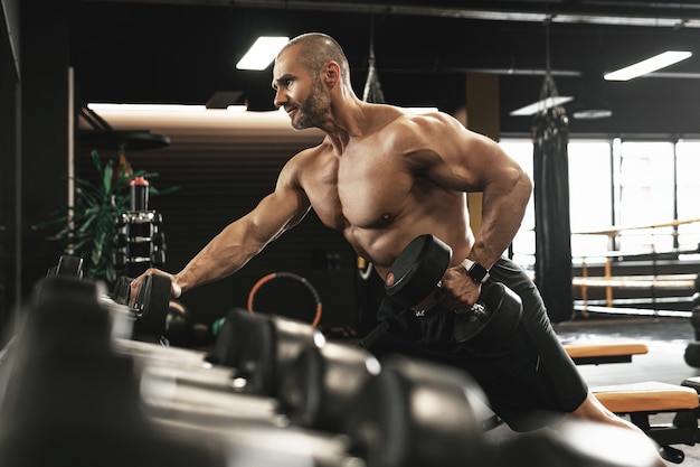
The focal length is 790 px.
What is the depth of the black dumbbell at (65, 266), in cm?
96.1
